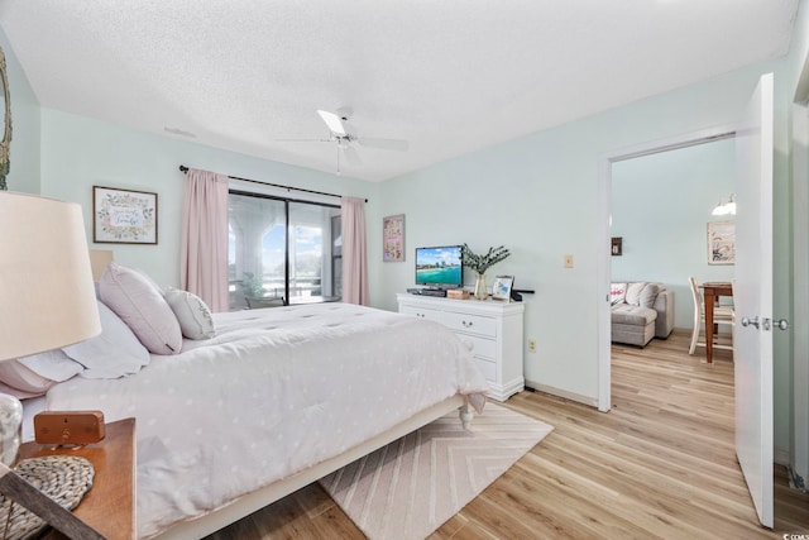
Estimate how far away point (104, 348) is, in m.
1.142
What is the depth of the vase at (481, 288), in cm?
331.6
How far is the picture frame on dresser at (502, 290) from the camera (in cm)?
317.0
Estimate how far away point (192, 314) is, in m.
1.599
